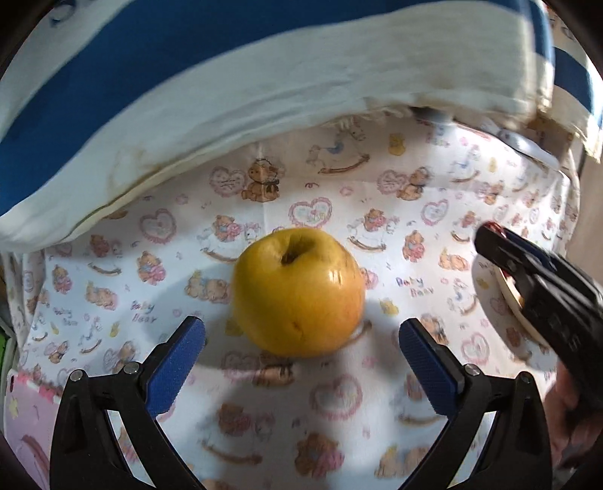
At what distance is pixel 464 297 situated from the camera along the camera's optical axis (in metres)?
0.190

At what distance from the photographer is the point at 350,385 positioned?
0.138m

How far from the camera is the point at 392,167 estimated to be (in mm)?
166

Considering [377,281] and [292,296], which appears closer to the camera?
[292,296]

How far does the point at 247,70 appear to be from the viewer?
0.070 m

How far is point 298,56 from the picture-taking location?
2.68 inches

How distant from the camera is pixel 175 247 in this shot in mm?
181

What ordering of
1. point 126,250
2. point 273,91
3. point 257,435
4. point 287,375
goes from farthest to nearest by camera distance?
point 126,250 → point 287,375 → point 257,435 → point 273,91

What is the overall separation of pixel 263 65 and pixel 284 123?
0.090 feet

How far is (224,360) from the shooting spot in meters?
0.151

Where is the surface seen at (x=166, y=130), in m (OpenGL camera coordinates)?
(-0.058, 0.052, -0.078)

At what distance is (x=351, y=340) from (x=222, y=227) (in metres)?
0.137

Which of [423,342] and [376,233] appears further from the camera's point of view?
[376,233]

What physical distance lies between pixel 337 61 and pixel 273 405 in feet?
0.621

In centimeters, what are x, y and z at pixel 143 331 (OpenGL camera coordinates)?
(-13.8, -7.1, -16.0)

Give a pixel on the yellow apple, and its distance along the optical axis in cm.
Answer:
(298, 292), 11.6 cm

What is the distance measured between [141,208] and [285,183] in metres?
0.121

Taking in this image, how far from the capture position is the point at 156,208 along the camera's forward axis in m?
0.160

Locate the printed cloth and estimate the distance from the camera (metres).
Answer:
(339, 196), 0.183 metres
